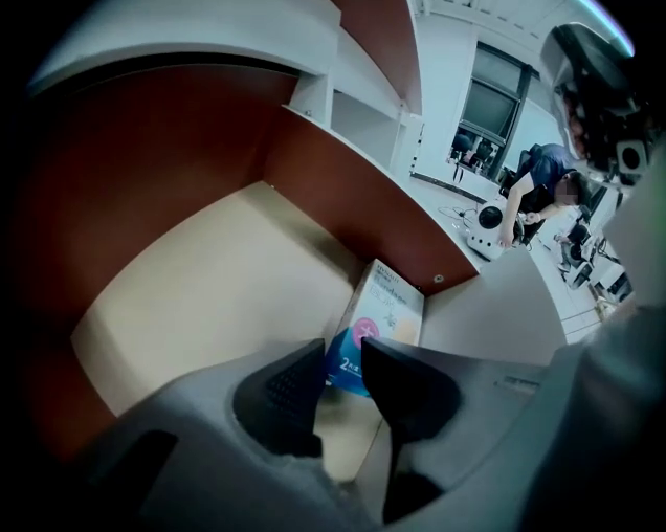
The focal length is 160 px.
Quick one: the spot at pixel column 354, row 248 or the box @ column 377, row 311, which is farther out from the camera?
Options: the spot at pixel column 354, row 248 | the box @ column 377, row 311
the spot at pixel column 354, row 248
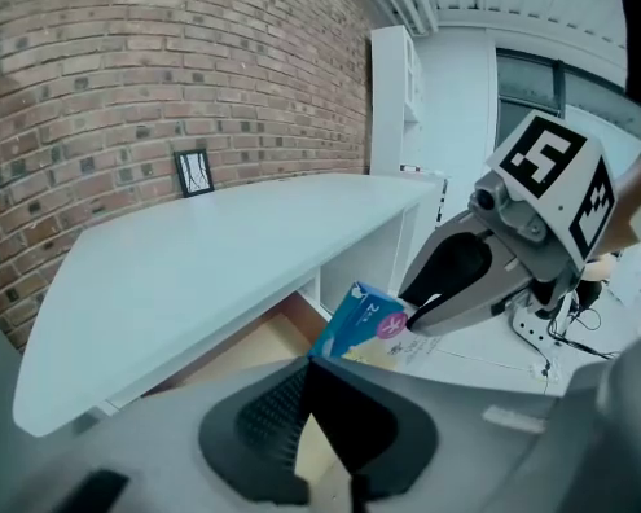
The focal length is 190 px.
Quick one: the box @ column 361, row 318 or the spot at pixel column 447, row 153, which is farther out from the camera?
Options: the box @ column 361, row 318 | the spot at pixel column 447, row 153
the spot at pixel column 447, row 153
